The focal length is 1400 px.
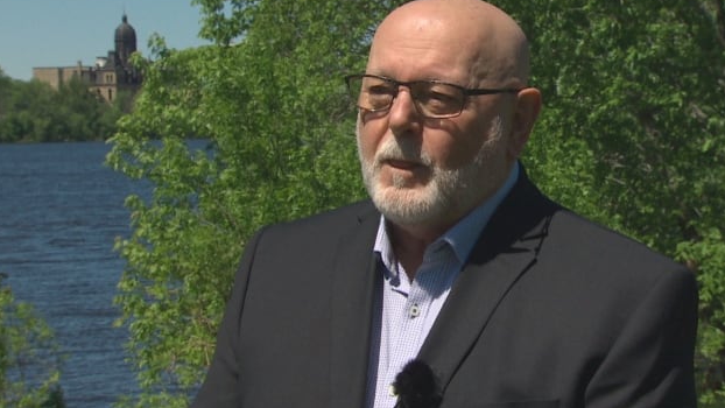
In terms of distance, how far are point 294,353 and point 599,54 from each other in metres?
10.2

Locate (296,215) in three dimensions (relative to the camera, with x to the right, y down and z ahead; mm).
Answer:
(-494, 83, 10520)

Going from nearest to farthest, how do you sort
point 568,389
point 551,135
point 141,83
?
point 568,389 < point 551,135 < point 141,83

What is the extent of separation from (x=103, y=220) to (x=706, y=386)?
4879cm

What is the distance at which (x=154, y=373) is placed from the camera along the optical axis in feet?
42.9

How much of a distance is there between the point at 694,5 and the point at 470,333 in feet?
37.8

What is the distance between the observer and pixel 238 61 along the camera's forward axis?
451 inches

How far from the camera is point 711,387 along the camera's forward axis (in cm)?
1225

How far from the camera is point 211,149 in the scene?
41.3 ft

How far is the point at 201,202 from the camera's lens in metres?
11.9

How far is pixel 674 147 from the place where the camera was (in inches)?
514

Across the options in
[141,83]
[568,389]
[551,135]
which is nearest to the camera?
[568,389]

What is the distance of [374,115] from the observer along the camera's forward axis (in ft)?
8.25

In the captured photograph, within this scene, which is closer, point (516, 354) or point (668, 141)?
point (516, 354)

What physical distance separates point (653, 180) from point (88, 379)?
12292mm

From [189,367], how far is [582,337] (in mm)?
10186

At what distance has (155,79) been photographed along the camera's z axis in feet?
44.4

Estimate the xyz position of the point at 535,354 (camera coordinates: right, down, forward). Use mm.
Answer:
(289, 252, 2338)

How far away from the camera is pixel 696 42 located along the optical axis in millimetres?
13107

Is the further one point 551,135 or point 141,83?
point 141,83

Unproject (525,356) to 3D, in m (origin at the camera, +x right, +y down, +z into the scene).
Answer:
(0.27, 0.25, 2.35)

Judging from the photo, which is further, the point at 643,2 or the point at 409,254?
the point at 643,2

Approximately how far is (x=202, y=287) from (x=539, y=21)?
3.64 metres
